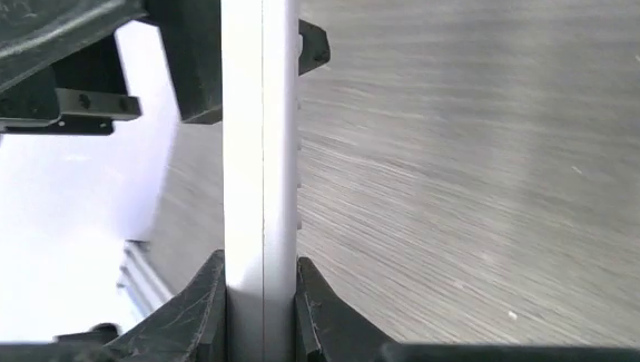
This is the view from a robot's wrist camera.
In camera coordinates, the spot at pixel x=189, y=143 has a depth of 59 centimetres.
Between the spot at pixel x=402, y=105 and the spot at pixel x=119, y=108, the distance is 20 centimetres.
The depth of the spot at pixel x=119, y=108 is 20 centimetres.
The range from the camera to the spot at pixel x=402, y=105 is 33 centimetres.
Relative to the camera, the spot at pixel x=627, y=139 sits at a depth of 23 centimetres.
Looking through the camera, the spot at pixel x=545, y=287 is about 24 centimetres away.
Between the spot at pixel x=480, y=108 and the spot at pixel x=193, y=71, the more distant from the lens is the spot at pixel x=480, y=108.
